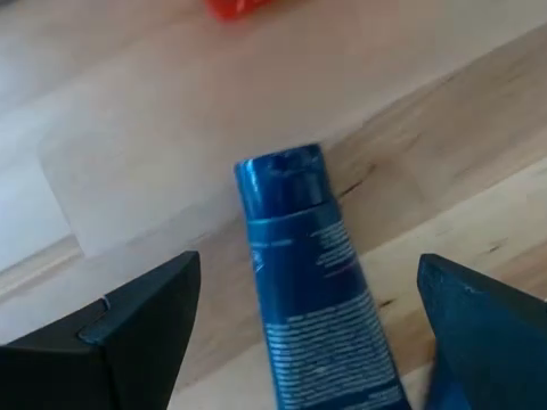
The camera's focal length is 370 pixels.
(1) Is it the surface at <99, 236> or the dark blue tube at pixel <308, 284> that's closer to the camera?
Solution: the dark blue tube at pixel <308, 284>
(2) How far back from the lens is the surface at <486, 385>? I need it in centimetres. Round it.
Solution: 8 cm
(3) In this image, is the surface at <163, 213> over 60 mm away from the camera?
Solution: yes
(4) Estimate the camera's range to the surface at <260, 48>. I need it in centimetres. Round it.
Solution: 14 cm
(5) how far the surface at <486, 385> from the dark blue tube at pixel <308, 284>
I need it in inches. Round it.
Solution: 2 in
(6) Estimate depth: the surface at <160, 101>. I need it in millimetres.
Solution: 137 mm
